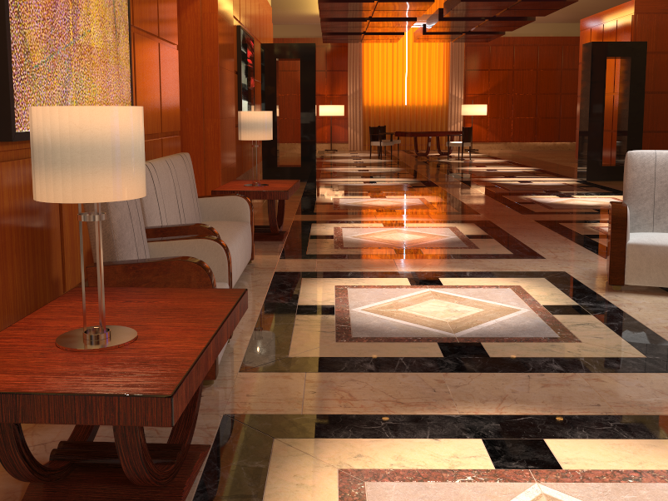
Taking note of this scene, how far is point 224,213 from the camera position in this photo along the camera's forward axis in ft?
19.7

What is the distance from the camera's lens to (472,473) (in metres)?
2.63

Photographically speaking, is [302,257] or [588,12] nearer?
[302,257]

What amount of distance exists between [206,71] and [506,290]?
4727mm

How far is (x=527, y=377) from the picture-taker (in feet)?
11.7

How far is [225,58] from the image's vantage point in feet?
28.9

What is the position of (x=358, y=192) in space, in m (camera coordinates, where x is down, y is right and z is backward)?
(-0.92, 0.39, -11.64)

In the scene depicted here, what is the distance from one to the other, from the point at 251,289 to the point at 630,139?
10.3 meters

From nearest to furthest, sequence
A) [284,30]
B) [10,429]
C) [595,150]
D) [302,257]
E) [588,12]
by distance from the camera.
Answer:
[10,429], [302,257], [595,150], [588,12], [284,30]

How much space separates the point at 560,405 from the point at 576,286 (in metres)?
2.32

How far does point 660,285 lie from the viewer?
5124mm

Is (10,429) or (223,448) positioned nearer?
(10,429)

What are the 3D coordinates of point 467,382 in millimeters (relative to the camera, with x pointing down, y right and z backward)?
(612, 623, -3490)

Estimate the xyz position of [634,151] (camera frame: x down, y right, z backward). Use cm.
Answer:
(-73, 223, -548)

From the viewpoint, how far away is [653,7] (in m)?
14.8

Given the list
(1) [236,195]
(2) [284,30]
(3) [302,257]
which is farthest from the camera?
(2) [284,30]

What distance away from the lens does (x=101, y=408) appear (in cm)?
191

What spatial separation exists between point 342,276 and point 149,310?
3.09 metres

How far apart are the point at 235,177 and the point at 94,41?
557 cm

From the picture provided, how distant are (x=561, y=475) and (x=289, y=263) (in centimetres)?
382

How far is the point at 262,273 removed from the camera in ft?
19.1

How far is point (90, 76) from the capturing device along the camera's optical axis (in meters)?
4.17

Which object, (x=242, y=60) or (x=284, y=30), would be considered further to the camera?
(x=284, y=30)
